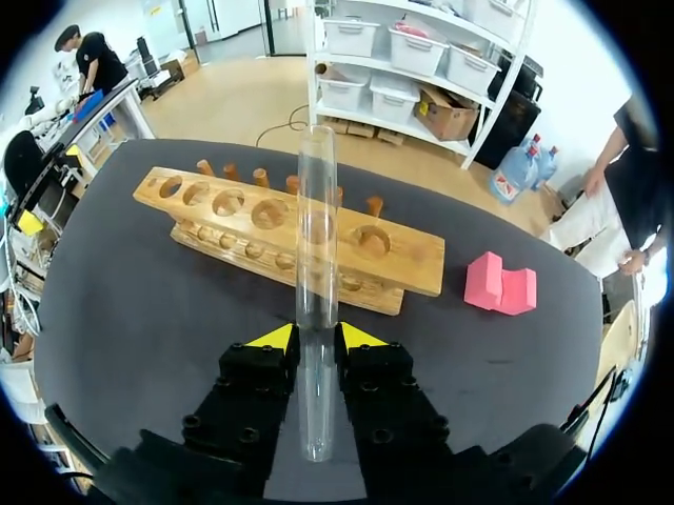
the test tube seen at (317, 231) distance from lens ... 110 millimetres
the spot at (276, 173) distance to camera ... 249 millimetres
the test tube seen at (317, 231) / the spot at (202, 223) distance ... 81 millimetres
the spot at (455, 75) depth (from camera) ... 762 millimetres
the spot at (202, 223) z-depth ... 132 millimetres
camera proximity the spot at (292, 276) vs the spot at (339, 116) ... the spot at (292, 276)
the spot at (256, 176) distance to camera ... 153 millimetres
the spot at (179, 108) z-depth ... 1777 millimetres
